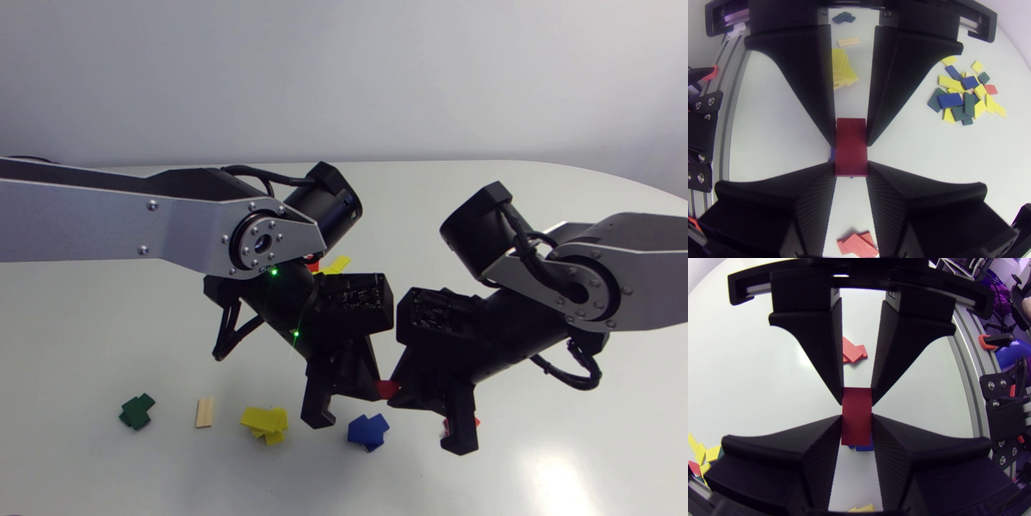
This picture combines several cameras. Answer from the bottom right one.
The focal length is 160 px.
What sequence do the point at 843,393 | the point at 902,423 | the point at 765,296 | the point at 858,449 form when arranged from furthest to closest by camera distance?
the point at 765,296, the point at 858,449, the point at 843,393, the point at 902,423

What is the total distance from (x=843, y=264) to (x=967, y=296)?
0.239ft

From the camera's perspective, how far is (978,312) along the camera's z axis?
7.6 centimetres

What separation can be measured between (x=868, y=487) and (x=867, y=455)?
0.045 metres

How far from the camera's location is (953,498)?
0.033 metres

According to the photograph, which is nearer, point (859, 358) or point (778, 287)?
point (778, 287)

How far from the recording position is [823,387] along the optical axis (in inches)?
8.65

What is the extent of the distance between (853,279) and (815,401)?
0.567 feet

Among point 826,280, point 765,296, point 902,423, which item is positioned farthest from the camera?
point 765,296

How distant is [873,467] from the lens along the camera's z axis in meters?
0.191

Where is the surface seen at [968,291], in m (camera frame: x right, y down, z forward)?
(0.064, -0.053, 0.066)

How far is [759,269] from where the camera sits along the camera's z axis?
0.187 ft

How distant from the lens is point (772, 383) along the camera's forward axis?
215 millimetres

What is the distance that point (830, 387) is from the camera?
4.04 inches

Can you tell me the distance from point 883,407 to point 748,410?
19.7cm

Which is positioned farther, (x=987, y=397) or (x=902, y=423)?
(x=987, y=397)

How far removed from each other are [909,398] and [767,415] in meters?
0.203

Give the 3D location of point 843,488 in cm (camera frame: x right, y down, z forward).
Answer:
(-2.0, 13.2, 17.9)

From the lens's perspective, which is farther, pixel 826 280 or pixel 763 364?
pixel 763 364

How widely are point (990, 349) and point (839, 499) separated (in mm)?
337

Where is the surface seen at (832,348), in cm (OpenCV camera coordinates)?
(-1.4, -1.9, 7.8)

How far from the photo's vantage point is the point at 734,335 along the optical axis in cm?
23.6

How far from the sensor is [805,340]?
7.3cm
